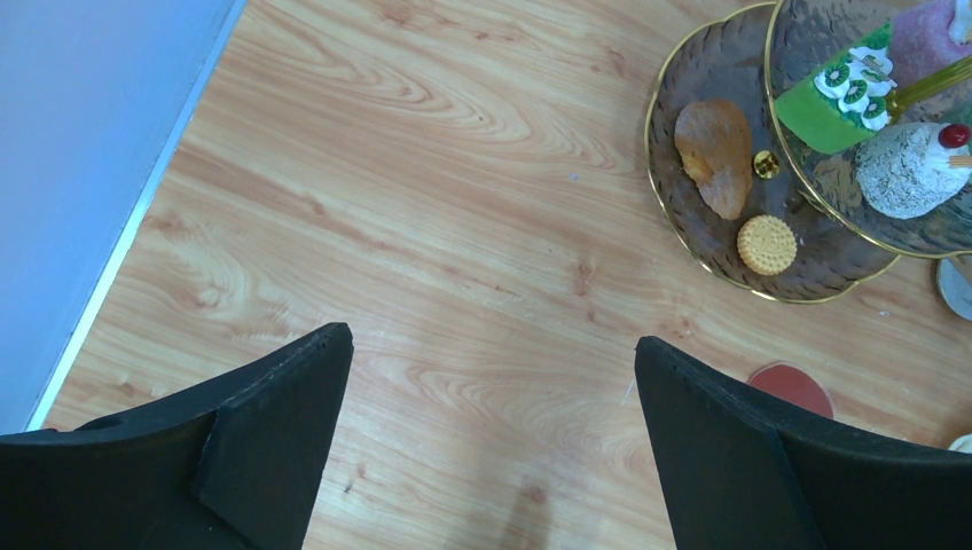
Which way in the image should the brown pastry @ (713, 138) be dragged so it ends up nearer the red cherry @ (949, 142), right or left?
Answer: Right.
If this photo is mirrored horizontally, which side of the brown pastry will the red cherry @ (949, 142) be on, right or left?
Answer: Left.
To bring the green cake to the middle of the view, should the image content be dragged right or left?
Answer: Left.
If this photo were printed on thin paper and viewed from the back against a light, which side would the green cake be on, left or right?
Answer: Left.
